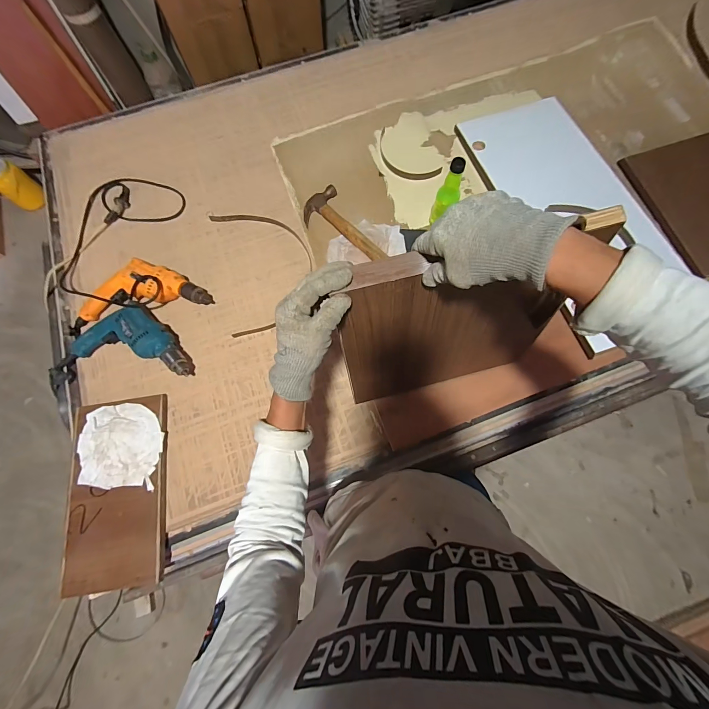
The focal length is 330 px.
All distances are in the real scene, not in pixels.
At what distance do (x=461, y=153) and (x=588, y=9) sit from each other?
0.78 metres

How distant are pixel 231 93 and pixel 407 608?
1341mm

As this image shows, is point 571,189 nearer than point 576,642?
No

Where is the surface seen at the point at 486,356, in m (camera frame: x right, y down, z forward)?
(0.275, 0.004, 0.677)

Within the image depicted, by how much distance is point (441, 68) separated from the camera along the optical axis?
103.3cm

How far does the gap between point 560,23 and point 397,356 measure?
133.7cm

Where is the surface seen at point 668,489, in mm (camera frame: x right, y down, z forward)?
(1180, 508, 1223)

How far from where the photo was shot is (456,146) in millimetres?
932

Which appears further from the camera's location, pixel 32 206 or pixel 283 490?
pixel 32 206

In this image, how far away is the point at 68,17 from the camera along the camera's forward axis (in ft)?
4.36

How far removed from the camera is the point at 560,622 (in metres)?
0.21

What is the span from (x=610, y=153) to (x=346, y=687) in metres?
1.27

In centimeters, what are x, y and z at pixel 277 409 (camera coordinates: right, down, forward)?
(-9.6, 6.9, 40.7)

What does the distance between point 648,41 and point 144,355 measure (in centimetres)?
171.4

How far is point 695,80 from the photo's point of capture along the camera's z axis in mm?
958

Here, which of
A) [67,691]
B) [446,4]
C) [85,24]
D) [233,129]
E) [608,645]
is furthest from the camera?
[446,4]

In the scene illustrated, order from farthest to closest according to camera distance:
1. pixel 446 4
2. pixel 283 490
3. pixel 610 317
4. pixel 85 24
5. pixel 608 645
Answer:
pixel 446 4
pixel 85 24
pixel 283 490
pixel 610 317
pixel 608 645

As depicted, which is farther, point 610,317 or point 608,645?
point 610,317

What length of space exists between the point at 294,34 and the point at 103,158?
117.0 centimetres

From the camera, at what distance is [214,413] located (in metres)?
0.75

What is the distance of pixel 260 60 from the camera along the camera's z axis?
1580 millimetres

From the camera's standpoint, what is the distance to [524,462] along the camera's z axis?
1.30 metres

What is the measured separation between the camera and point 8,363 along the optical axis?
58.12 inches
